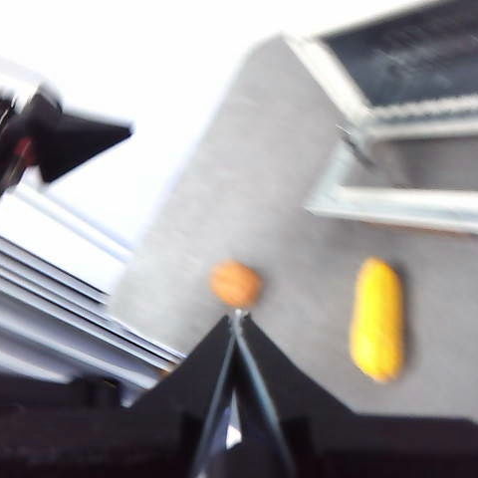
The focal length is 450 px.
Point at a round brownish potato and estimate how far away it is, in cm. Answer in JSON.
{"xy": [235, 283], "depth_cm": 64.1}
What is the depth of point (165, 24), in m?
1.26
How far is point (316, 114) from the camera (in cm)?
81.3
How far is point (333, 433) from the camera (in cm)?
5.5
